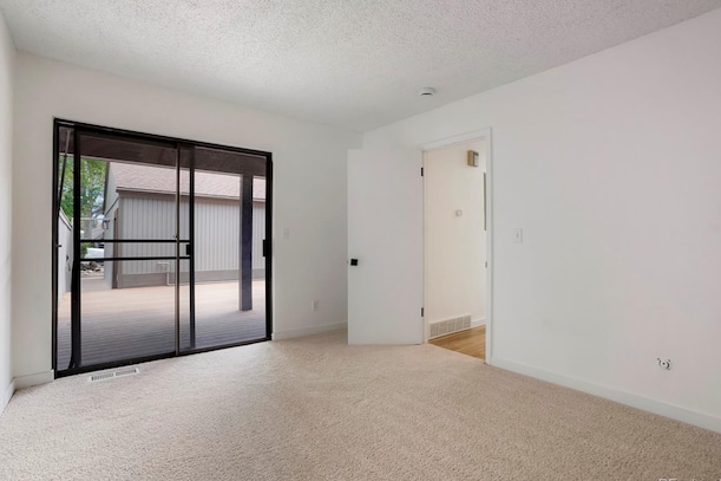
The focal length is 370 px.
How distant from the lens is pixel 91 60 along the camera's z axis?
9.57 feet

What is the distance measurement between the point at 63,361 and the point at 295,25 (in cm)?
333

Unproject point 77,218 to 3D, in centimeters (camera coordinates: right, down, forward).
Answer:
(-238, -19, 308)

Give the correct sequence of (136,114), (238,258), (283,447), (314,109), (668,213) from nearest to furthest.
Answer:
(283,447)
(668,213)
(136,114)
(314,109)
(238,258)

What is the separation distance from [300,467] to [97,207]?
9.15 ft

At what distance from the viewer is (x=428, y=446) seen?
6.53 feet

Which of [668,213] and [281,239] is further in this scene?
[281,239]

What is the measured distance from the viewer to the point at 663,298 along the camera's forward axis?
94.8 inches

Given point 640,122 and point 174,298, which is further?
point 174,298

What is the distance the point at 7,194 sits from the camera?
2.56 metres

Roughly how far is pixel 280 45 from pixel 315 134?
1.84 m

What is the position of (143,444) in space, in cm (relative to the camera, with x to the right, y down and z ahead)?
(-117, 110, 198)

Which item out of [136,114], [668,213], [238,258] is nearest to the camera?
[668,213]

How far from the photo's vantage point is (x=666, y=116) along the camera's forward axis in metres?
2.41

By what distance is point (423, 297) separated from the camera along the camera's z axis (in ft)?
13.4

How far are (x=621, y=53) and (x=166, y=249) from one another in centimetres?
406

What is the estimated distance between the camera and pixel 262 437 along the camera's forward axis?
2.06 meters

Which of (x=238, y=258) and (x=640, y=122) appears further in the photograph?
(x=238, y=258)

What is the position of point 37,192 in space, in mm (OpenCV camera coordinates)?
(-2497, -373, 2837)

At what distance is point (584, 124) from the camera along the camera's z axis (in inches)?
110

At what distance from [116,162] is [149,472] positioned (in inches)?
106

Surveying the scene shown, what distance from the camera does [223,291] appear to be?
5.49m

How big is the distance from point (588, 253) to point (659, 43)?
4.74ft
